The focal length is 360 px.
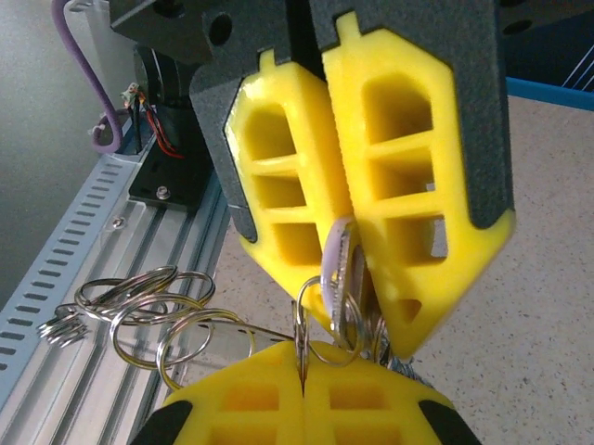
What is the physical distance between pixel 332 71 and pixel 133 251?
315 millimetres

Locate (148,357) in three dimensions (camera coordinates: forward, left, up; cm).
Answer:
(28.0, 11.6, -10.2)

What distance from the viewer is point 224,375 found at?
0.240 ft

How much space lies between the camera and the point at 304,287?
78 mm

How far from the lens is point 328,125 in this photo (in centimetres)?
6.9

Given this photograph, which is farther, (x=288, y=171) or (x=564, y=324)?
(x=564, y=324)

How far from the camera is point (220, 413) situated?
61mm

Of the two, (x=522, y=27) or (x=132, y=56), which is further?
(x=132, y=56)

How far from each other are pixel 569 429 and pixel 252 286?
0.280 meters

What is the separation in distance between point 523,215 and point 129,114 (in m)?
0.483

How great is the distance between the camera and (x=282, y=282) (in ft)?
0.269

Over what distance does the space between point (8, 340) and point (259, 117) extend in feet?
1.018

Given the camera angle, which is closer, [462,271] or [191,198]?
[462,271]

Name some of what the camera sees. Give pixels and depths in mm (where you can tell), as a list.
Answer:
- keyring (300, 321)
- lilac key (340, 265): 65 mm

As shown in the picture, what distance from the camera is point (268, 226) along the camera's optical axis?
0.256 ft

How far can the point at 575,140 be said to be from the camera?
52.7 centimetres

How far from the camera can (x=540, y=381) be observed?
12.06 inches

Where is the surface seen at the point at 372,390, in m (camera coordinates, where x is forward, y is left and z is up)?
(0.071, -0.015, -0.032)
